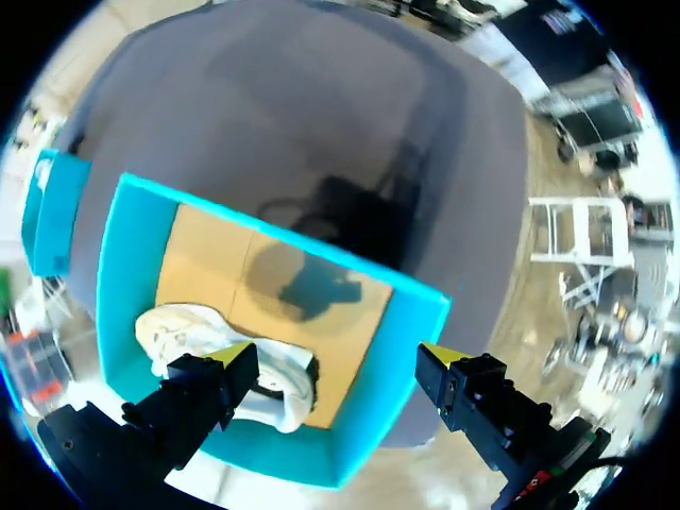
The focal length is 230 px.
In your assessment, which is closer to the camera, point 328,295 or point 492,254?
point 328,295

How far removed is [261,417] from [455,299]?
335 millimetres

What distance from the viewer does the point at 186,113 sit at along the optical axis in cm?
28.0

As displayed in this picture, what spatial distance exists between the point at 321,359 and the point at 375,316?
0.104m

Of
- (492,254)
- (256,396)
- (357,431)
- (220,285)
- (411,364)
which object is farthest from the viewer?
(492,254)

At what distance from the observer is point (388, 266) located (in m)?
0.318

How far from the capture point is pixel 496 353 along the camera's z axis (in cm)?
122.1

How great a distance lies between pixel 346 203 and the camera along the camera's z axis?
31.1 centimetres

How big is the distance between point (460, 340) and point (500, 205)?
26.1 cm

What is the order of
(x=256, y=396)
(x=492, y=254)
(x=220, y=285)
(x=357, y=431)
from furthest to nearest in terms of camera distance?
(x=492, y=254) → (x=220, y=285) → (x=256, y=396) → (x=357, y=431)

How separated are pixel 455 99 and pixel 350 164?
28.9 centimetres

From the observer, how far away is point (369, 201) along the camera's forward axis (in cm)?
31.3

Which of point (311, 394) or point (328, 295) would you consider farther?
point (328, 295)

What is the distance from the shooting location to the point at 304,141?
0.302 metres

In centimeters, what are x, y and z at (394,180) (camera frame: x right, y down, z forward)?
(8.5, -12.0, 31.5)

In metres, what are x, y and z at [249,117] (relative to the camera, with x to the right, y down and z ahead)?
(-0.145, -0.234, 0.293)

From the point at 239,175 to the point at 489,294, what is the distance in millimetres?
461

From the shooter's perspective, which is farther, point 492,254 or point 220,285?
point 492,254

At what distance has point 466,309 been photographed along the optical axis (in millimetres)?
332

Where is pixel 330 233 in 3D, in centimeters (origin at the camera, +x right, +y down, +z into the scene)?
(-1.0, -3.7, 31.0)

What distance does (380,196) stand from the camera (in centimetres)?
31.4

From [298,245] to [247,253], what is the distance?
162 millimetres

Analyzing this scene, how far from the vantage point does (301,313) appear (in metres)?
0.308
